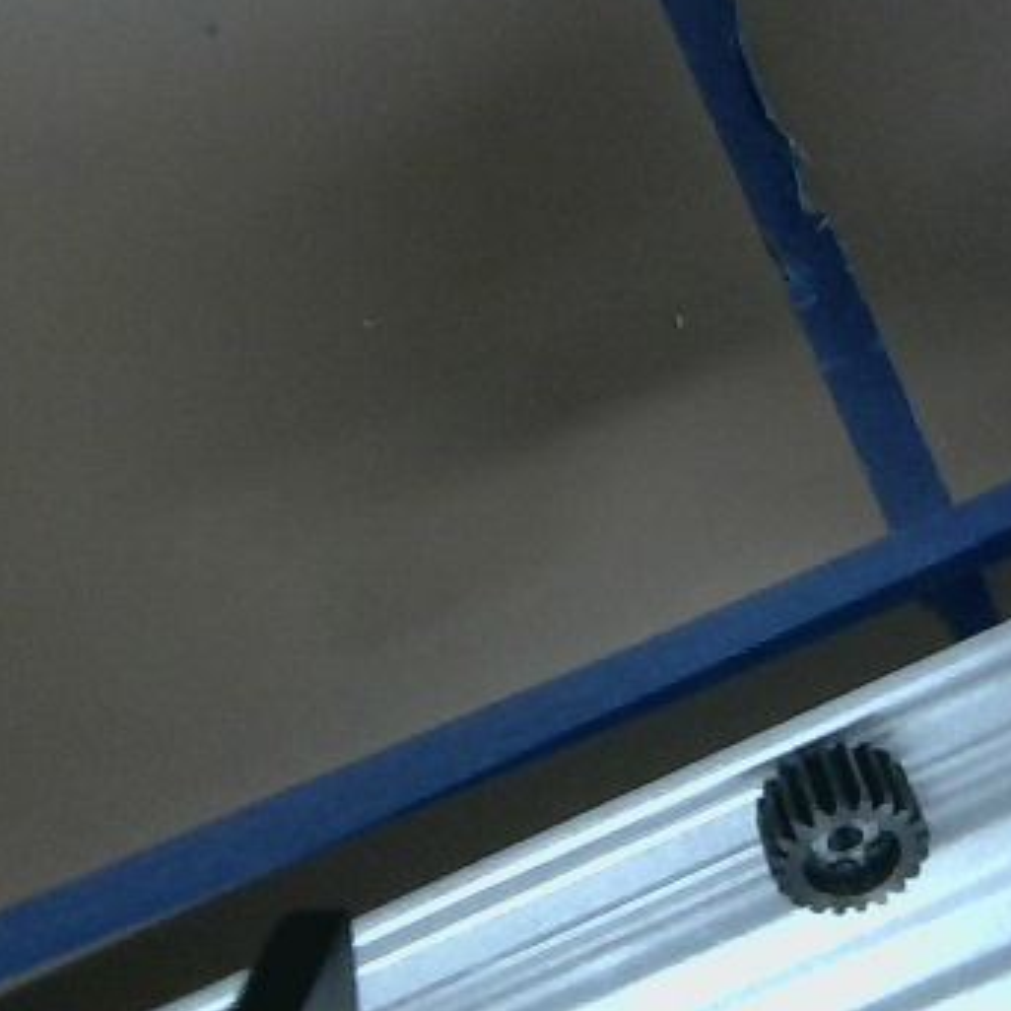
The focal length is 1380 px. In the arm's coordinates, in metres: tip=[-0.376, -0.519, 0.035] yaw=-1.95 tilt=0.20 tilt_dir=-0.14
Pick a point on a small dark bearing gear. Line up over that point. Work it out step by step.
Small dark bearing gear: pixel (841, 817)
Going straight down, the gripper lands at: (749, 867)
Error right in the picture ≈ 0.012 m
Error up in the picture ≈ 0.009 m
Picture right, in the arm's axes = (cos(yaw), sin(yaw)) = (cos(-1.95), sin(-1.95)) = (-0.370, -0.929)
Picture up, in the arm's axes = (-sin(yaw), cos(yaw)) = (0.929, -0.370)
Move = error right × picture right + error up × picture up = 0.012 × (-0.370, -0.929) + 0.009 × (0.929, -0.370) = (0.004, -0.014) m
New position = tip + move = (-0.376, -0.519) + (0.004, -0.014) = (-0.372, -0.533) m
Distance to move = √(0.004² + (-0.014)²) = 0.015 m
Lined up before moving (within 0.02 m)? 0.015 < 0.02, so yes
